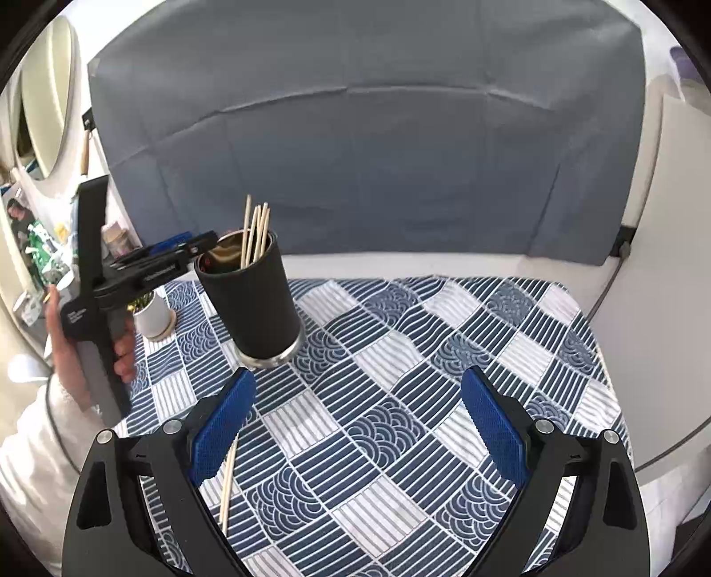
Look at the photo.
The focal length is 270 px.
quick q: the surface at (363, 324) under 980 millimetres from the cam? Yes or no?
Yes

So how far away from us is the surface at (485, 192) in this picture (mm)? Roughly is fine. Say it as you would aloud.
Four hundred six millimetres

Tell me which of the surface at (296, 170) and the surface at (486, 366) sits nearer to the lens.
The surface at (486, 366)

What's the range from the camera to the surface at (331, 315) (mm)? Roughly is fine. Say it as you would aloud.
Four hundred twenty-eight millimetres

